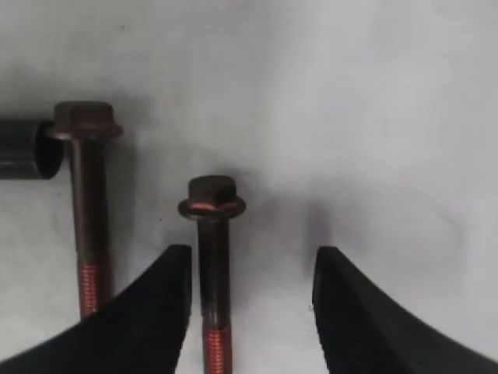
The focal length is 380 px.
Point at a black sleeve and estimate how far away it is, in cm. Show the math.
Position in the image: (22, 149)
Endpoints: (31, 118), (31, 179)
Size in pixels = 179 - 118 = 61 px
True size ≈ 1.8 cm
Depth = focal length · true size / size in pixels = 380 · 1.8 / 61 = 11.2 cm
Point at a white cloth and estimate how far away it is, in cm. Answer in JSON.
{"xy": [373, 117], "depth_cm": 12.9}
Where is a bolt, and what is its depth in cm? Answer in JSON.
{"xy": [212, 249], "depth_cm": 11.6}
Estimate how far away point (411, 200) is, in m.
0.135
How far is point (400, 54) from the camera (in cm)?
12.5
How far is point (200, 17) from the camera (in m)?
0.119
